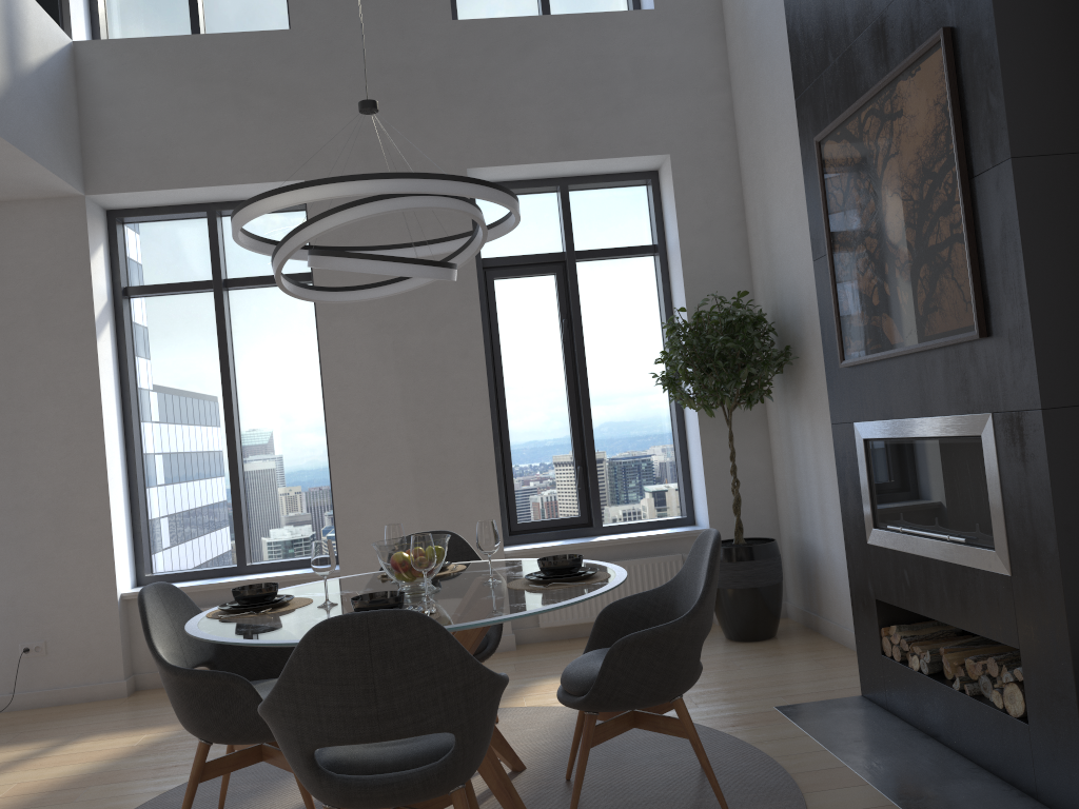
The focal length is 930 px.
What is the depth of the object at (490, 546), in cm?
330.6
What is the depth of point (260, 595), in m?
3.225
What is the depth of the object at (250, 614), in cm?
325.2
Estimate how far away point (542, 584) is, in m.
3.211
